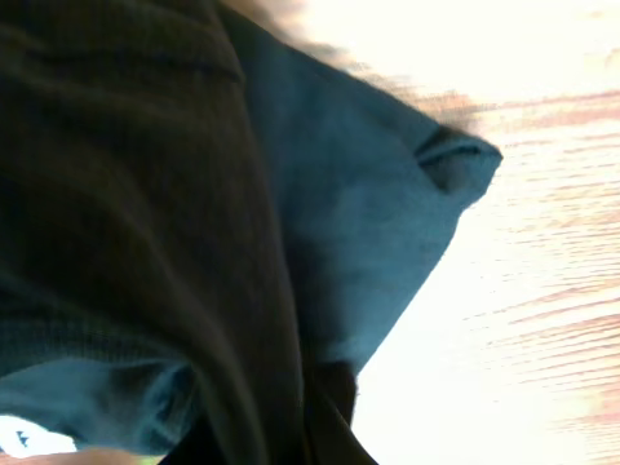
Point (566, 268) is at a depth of 7.6 in.
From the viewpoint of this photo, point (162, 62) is 4.5 in away.
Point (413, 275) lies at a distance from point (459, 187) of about 1.4 in.
